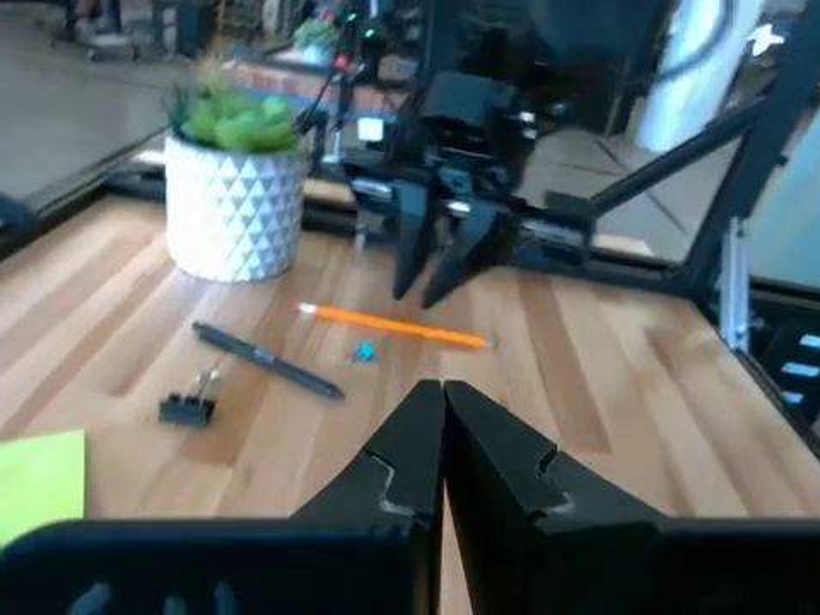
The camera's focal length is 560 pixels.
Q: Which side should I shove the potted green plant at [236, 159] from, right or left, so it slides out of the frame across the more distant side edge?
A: Left.
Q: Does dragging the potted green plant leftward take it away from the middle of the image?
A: Yes.
